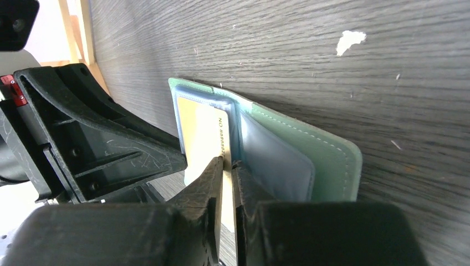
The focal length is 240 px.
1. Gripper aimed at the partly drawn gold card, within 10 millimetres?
No
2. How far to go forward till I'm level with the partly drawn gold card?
23 millimetres
